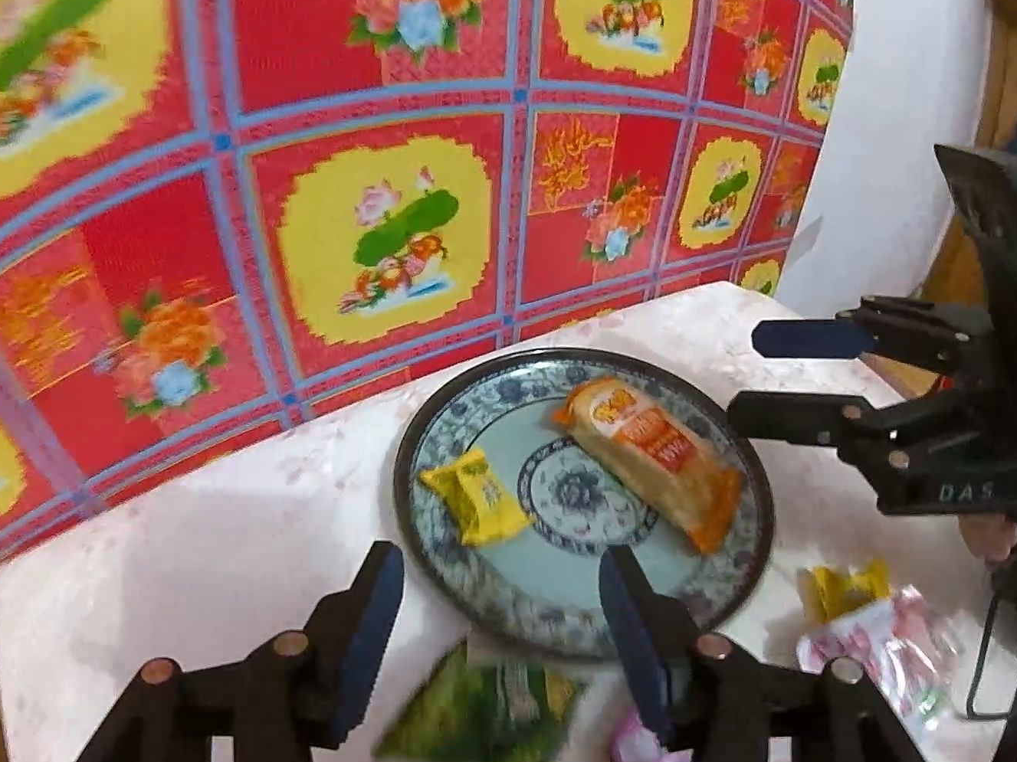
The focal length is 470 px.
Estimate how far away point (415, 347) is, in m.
0.273
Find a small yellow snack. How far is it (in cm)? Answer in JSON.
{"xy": [851, 588], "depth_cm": 16.3}
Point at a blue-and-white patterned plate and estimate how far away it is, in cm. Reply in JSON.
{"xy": [441, 446], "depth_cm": 22.1}
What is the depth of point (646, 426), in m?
0.212
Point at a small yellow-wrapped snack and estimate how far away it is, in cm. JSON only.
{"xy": [476, 496], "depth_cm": 19.2}
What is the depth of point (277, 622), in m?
0.165
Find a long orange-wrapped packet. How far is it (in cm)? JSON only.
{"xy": [652, 469], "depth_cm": 19.8}
